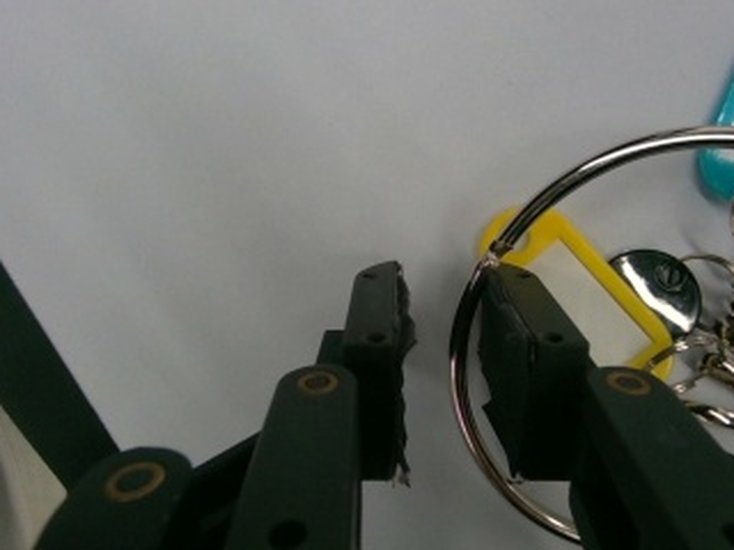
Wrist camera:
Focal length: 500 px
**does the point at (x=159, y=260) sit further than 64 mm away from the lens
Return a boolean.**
True

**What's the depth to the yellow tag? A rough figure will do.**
100 mm.

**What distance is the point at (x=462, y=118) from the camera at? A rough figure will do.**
112 mm.

